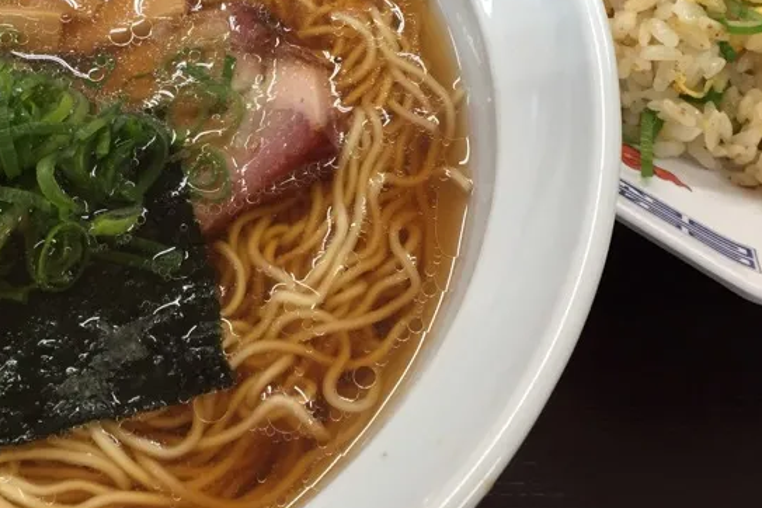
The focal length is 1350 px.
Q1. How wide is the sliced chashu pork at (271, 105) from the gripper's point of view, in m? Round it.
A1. 0.04 metres.

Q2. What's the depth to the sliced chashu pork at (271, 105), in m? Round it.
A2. 0.27 metres.

